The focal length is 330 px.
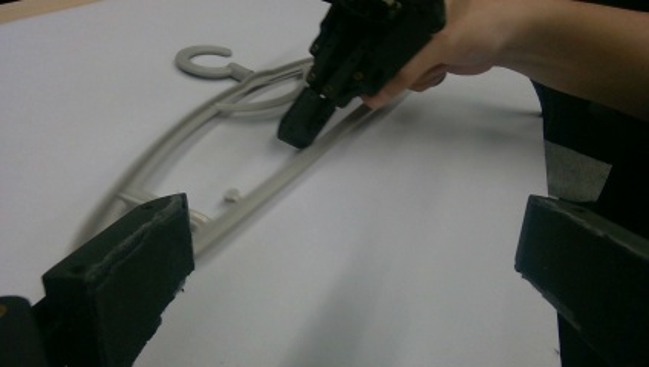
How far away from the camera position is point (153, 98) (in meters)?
0.276

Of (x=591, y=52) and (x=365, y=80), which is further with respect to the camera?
(x=591, y=52)

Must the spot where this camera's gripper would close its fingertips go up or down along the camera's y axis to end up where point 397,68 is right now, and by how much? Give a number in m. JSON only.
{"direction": "up", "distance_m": 0.086}

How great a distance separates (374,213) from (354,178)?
35 mm

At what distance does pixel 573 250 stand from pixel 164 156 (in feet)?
0.772

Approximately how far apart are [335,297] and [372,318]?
23 mm

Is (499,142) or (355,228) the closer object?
(355,228)

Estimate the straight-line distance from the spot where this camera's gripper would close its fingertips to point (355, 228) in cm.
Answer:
11.1

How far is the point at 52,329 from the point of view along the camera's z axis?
0.054 meters

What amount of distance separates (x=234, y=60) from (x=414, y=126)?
0.195 meters

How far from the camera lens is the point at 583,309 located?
0.071 m

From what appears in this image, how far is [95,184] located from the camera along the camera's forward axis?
20.7 cm

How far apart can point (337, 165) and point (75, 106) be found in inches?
8.13

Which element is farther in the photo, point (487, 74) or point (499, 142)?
point (487, 74)

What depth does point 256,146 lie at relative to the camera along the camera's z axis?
10.21 inches

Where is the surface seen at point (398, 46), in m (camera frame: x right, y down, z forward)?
(0.048, -0.090, 0.217)

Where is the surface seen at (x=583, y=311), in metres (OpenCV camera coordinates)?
(0.056, 0.028, 0.071)

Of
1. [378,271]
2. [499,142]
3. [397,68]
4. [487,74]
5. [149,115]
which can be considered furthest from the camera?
[487,74]

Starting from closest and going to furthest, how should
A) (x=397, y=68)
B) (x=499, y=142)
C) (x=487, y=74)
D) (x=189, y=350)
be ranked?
(x=189, y=350) → (x=397, y=68) → (x=499, y=142) → (x=487, y=74)

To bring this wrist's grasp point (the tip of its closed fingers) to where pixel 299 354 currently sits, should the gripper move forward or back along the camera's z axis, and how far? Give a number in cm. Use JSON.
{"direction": "forward", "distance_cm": 4.8}

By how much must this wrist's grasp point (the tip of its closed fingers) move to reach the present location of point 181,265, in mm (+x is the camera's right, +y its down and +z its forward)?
(-45, 13, -32)

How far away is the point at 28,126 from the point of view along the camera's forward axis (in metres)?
0.231

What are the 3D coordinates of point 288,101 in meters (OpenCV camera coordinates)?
(-0.033, -0.076, 0.307)

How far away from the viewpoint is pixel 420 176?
27.2cm

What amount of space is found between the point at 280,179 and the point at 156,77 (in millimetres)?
163

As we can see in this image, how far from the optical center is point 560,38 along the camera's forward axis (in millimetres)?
256

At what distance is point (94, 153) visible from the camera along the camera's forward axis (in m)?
0.224
